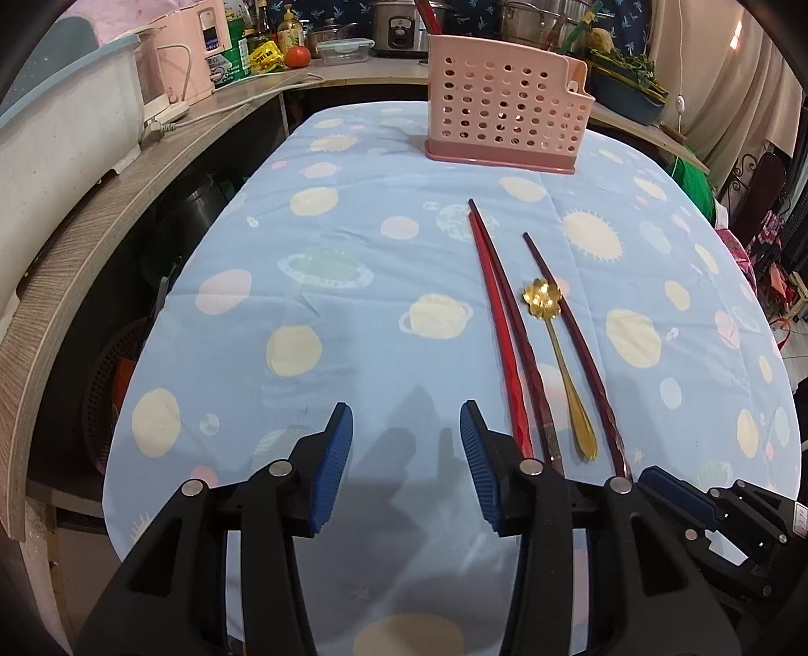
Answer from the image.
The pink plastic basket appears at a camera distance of 25 cm.
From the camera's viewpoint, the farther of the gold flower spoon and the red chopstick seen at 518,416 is the gold flower spoon.
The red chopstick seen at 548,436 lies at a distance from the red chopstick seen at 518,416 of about 2 cm.
